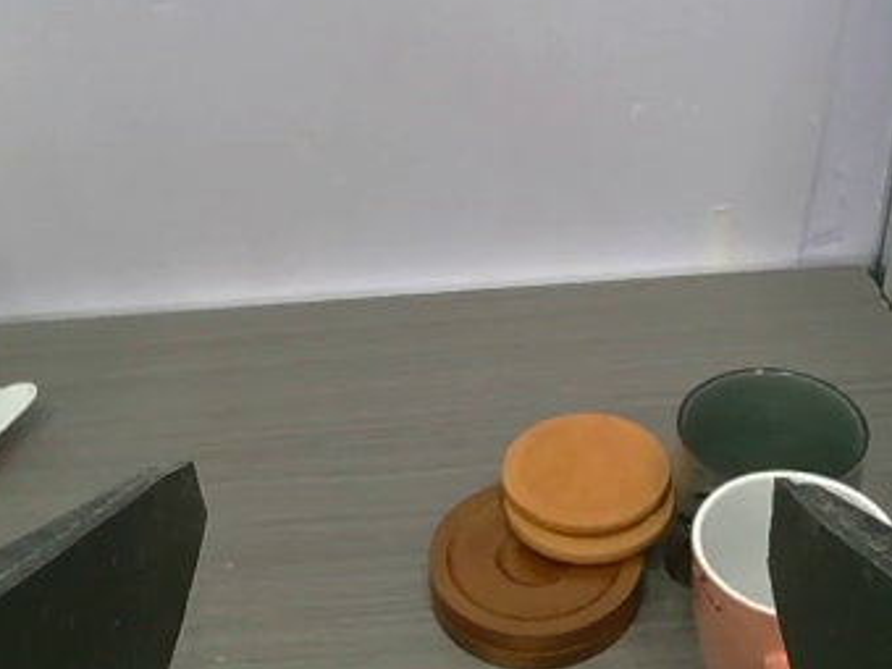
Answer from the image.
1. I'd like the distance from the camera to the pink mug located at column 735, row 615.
The picture puts the pink mug located at column 735, row 615 at a depth of 15.6 inches.
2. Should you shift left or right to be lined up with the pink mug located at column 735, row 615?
Horizontally, the pink mug located at column 735, row 615 is offset from the gripper to the right.
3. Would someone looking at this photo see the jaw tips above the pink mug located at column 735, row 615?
Yes.
